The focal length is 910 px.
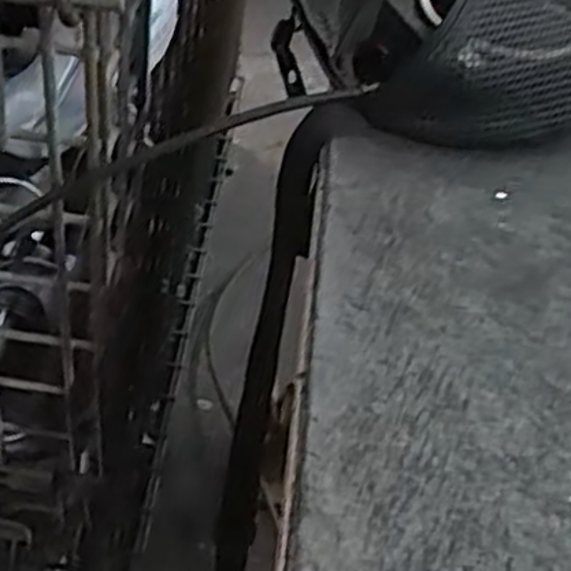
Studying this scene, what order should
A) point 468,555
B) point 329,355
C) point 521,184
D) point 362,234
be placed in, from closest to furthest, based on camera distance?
point 468,555 → point 329,355 → point 362,234 → point 521,184

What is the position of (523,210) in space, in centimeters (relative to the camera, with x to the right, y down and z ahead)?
(10.2, -3.3, 40.0)

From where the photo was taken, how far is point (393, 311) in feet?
1.151

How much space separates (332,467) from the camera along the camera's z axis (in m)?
0.302

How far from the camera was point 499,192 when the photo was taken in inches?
15.83

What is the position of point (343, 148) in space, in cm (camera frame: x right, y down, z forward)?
(2.5, -6.1, 40.3)

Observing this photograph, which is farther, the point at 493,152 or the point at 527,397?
the point at 493,152

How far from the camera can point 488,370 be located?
339 millimetres

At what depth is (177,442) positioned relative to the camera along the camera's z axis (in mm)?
1209

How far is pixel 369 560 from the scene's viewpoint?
286 millimetres

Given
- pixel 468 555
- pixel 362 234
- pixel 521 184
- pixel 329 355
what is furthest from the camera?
pixel 521 184

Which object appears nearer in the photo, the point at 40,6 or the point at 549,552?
the point at 549,552

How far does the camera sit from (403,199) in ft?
1.276

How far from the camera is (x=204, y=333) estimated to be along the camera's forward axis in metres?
1.269

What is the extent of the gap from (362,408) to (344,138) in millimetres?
138

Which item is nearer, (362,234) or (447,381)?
(447,381)

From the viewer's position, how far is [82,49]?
0.363m

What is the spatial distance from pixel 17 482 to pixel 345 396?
0.368 meters

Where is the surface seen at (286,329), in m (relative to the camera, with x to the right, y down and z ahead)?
(0.000, 0.022, 0.458)

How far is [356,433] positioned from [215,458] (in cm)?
94.9

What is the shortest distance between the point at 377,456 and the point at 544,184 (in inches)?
6.66

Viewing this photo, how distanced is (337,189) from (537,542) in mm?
158

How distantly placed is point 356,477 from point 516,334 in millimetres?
93
